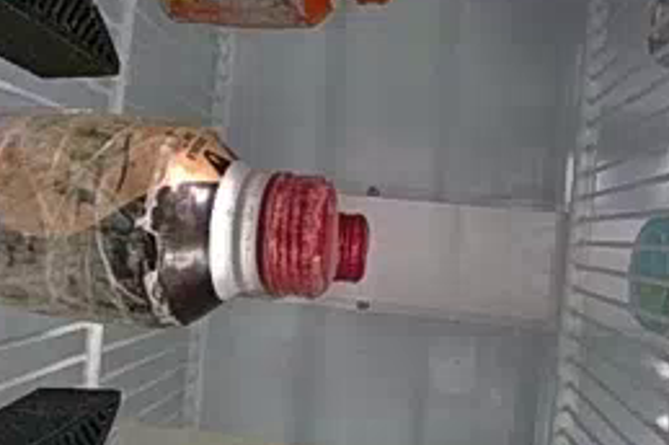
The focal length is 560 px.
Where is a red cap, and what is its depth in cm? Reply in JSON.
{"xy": [306, 252], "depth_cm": 15.8}
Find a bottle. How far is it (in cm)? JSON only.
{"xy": [91, 216], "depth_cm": 14.8}
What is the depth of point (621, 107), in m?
0.359
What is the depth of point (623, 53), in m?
0.362
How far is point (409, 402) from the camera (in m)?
0.446
